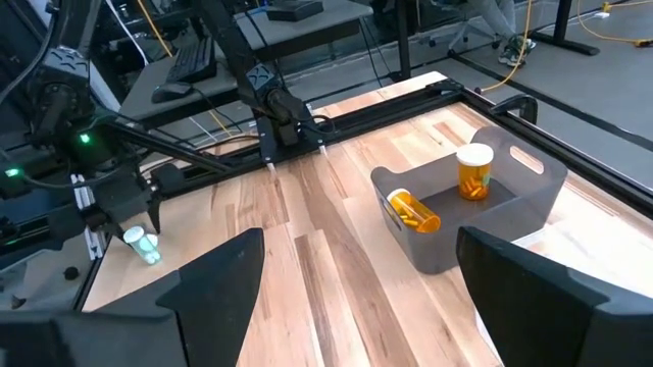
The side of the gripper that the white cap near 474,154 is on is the right.
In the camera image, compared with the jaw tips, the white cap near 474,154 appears higher.
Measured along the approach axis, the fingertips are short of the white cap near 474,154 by 33 centimetres.
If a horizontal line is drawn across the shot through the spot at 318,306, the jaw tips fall above it.
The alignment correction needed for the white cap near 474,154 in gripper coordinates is 18 centimetres right and 6 centimetres down.
